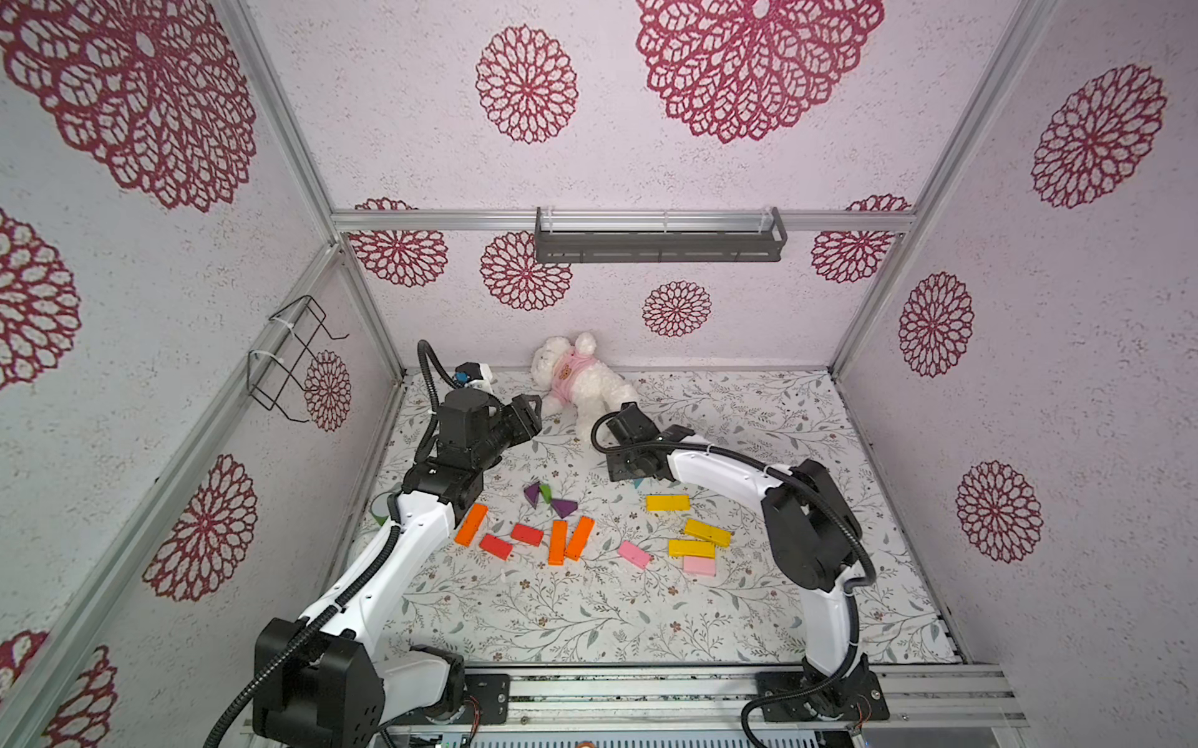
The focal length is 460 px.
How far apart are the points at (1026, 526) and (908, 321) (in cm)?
47.0
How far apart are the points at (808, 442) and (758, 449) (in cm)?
12.6
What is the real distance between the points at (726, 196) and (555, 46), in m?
0.404
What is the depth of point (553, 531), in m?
0.939
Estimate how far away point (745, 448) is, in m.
1.081
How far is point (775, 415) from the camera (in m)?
1.146
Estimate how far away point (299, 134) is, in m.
0.828
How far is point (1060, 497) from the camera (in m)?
0.687
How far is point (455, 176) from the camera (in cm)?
89.5
